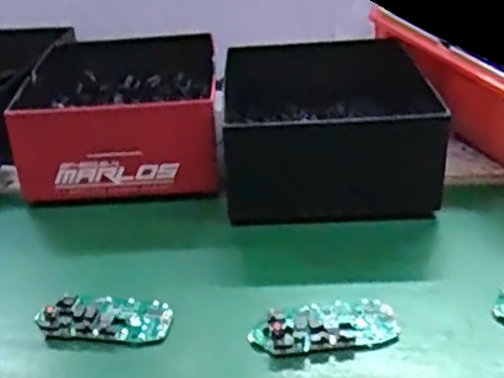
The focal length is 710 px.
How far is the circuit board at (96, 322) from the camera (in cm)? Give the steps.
Endpoints: (35, 315), (171, 326)
Real size ≈ 9.9 cm
Size in pixels = √((171 − 35)² + (326 − 315)²) = 136 px
Distance = focal length × real size ÷ size in pixels = 710 × 9.9 ÷ 136 = 51.7 cm
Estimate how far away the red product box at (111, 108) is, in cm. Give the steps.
Endpoints: (4, 117), (215, 117)
Real size ≈ 22.2 cm
Size in pixels = 215 − 4 = 211 px
Distance = focal length × real size ÷ size in pixels = 710 × 22.2 ÷ 211 = 74.7 cm
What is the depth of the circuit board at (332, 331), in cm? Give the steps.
Endpoints: (247, 335), (397, 320)
Real size ≈ 10.3 cm
Size in pixels = √((397 − 247)² + (335 − 320)²) = 151 px
Distance = focal length × real size ÷ size in pixels = 710 × 10.3 ÷ 151 = 48.4 cm
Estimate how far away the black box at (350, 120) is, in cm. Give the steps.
Endpoints: (222, 127), (451, 127)
Real size ≈ 22.2 cm
Size in pixels = 451 − 222 = 229 px
Distance = focal length × real size ÷ size in pixels = 710 × 22.2 ÷ 229 = 68.8 cm
